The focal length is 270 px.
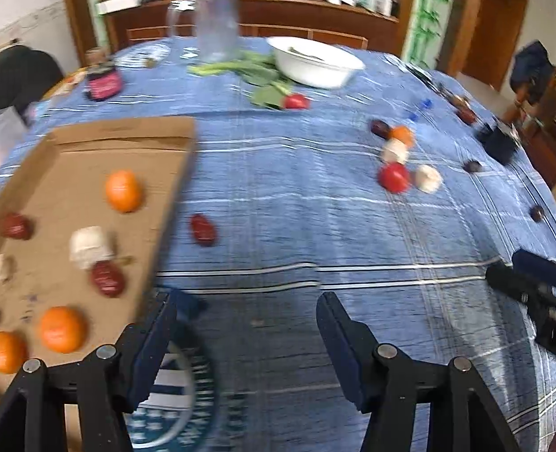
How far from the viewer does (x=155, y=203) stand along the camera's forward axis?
8.82 inches

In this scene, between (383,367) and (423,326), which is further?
(423,326)

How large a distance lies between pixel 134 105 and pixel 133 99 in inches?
1.02

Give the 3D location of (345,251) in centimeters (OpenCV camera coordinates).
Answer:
(5.4, 2.0, 21.4)

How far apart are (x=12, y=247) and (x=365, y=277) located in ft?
1.086

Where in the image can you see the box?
[177, 174]

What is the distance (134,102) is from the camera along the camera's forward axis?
13.14 inches

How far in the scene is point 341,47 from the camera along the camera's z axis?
0.538m

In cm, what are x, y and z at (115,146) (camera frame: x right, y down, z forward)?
(-18.2, -9.1, 26.1)

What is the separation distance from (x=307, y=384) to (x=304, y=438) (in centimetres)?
3.7

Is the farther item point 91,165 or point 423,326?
point 91,165

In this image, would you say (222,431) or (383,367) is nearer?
(383,367)

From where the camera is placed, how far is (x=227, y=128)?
29.9cm

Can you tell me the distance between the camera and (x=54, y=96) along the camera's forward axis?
0.657 meters

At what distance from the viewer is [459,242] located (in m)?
0.230

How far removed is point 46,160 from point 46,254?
0.143 metres

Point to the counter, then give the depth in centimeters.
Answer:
(293, 244), 21.2 centimeters

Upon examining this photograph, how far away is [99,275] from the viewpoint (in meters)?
0.158

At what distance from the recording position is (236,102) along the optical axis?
1.082ft
